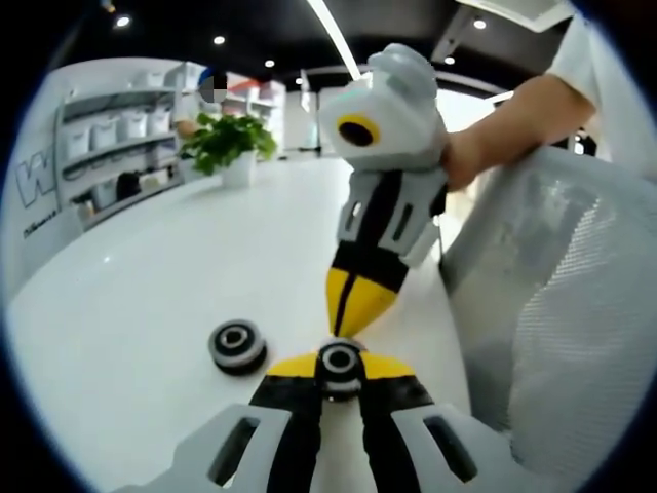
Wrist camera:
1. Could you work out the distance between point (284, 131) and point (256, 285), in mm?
5169 millimetres
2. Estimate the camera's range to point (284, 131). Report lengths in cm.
441.1 centimetres
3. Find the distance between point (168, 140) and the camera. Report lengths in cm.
187.3 centimetres
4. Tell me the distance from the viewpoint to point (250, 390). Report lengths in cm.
11.5 centimetres
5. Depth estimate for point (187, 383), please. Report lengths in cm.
10.9 centimetres
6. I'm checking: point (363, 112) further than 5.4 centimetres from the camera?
Yes
